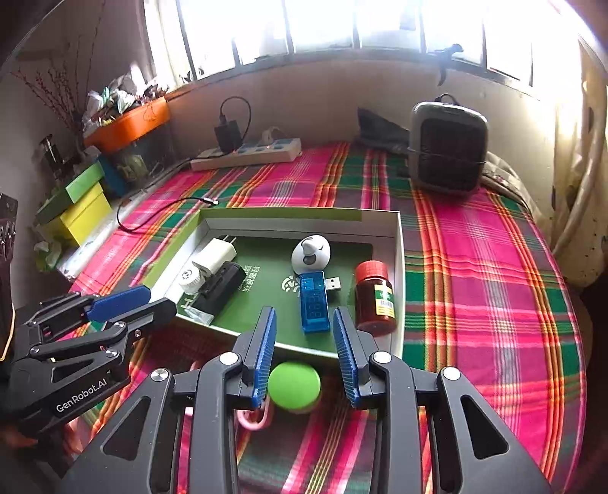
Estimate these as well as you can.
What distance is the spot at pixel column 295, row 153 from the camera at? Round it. about 43 centimetres
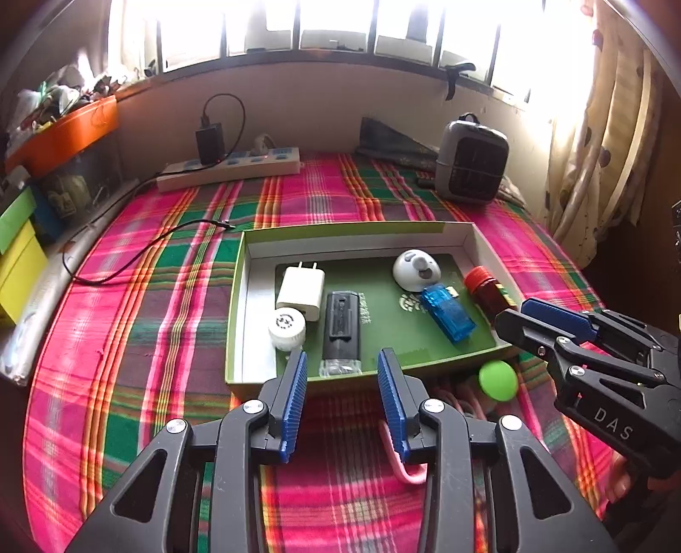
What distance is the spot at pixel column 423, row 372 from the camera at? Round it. about 16 centimetres
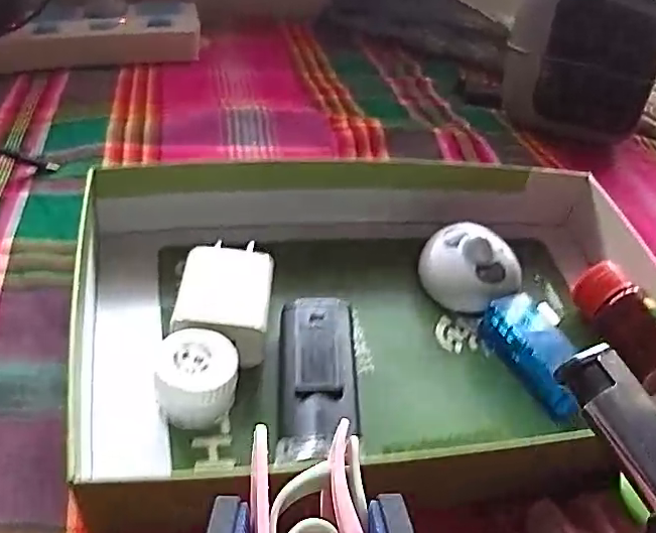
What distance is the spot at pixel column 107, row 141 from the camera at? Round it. about 32 centimetres
